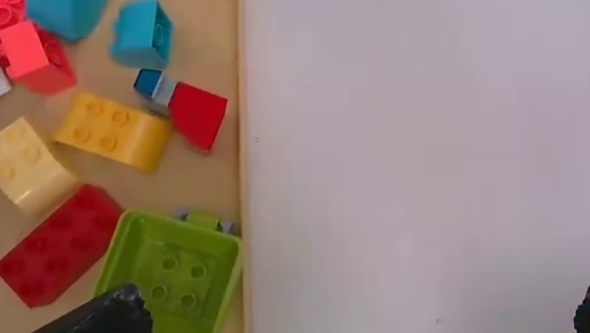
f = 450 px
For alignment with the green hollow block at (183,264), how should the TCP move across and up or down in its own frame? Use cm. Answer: 9.8 to the left / 9.5 down
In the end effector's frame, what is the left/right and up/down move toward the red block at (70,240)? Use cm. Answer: 16.2 to the left / 8.4 down
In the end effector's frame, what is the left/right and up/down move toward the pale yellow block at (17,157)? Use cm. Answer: 19.6 to the left / 4.5 down
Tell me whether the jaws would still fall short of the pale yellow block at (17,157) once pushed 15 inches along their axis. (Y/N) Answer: N
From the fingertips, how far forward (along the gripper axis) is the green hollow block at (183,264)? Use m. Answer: 0.125
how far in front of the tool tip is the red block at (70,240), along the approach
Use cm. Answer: 13.1
